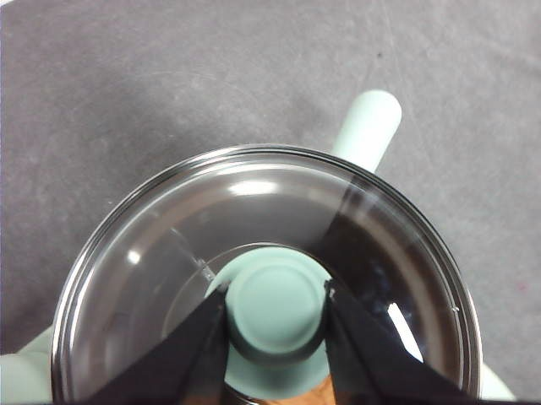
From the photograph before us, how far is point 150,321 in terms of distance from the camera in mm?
159

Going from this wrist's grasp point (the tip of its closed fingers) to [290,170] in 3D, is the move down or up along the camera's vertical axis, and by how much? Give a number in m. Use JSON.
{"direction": "up", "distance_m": 0.044}

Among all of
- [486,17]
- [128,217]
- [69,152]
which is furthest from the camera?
[486,17]

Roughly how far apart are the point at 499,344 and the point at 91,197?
0.351 metres

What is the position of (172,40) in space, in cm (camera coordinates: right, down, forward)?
(-10.5, -16.4, 39.1)

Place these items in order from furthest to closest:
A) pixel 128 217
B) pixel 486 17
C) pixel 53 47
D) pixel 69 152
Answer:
pixel 486 17
pixel 53 47
pixel 69 152
pixel 128 217

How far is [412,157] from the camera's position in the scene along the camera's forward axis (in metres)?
0.363

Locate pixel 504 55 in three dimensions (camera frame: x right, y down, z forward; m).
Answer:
(0.249, -0.162, 0.421)

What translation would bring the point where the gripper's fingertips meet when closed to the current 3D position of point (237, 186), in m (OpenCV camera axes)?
(-0.018, -0.036, 0.040)

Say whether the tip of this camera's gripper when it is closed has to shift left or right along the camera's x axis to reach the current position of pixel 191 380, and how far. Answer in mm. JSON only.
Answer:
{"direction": "left", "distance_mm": 19}

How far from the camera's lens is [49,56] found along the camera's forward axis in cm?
37.2

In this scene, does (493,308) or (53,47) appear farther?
(53,47)

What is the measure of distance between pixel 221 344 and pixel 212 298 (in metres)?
0.013

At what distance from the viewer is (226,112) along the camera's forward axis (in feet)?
1.194

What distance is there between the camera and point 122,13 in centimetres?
39.9

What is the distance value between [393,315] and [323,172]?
0.215 ft

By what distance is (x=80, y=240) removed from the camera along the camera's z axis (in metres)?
0.308

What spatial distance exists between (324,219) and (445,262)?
0.051 metres

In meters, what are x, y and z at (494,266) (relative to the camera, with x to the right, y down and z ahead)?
(0.186, 0.054, 0.329)

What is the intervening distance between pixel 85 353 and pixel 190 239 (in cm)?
5.6

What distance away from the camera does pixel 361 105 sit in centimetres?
23.3

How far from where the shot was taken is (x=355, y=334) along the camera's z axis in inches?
3.44

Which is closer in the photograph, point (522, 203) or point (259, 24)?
point (522, 203)

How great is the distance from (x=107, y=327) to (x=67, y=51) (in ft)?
1.084

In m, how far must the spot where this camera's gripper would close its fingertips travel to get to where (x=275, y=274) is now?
0.022

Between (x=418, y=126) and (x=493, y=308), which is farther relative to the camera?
(x=418, y=126)

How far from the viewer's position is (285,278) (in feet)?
0.341
